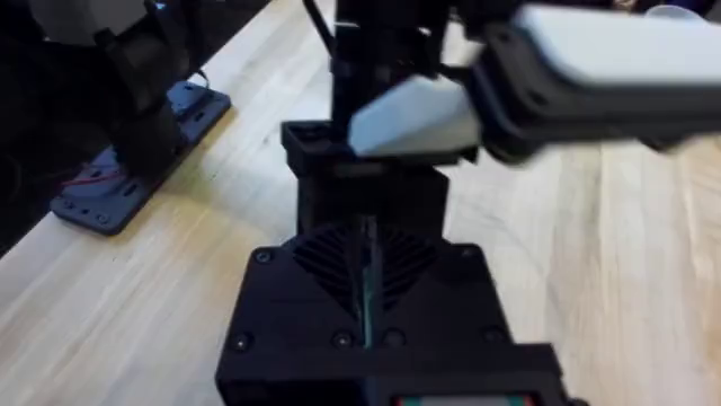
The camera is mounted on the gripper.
Input: Estimate the distance that separates the point at (91, 359) and the point at (91, 16). I need it in mm. Answer in a sentence.
Output: That's roughly 248 mm.
Input: Order the point at (91, 16) and the point at (59, 300) by distance to the camera: which is closest? Answer in a sentence.
Output: The point at (91, 16) is in front.
Input: At what distance from the camera does the point at (126, 194) appear in mm? Answer in a sentence.
Output: The point at (126, 194) sits about 394 mm away.
Input: Is distance camera to the point at (352, 32) smaller than 300 mm?
Output: Yes
